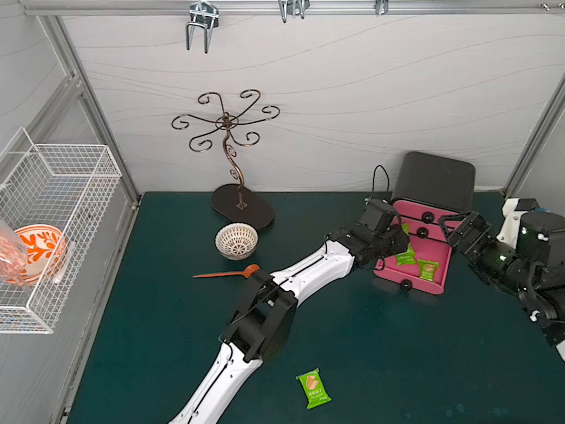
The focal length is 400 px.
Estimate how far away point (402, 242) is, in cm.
89.8
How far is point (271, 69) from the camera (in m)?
0.97
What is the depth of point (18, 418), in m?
0.77
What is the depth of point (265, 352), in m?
0.62
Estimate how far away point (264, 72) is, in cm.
97.7
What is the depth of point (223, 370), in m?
0.65
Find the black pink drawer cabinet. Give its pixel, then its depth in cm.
(432, 188), 104.3 cm
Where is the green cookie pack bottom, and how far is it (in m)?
(311, 383), 0.856 m
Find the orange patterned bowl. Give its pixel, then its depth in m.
(45, 246), 0.687 m
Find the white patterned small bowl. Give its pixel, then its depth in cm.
(235, 242), 110.4 cm
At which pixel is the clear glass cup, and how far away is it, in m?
(0, 256), 0.560 m
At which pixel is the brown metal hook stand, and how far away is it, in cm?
(241, 204), 119.1 cm
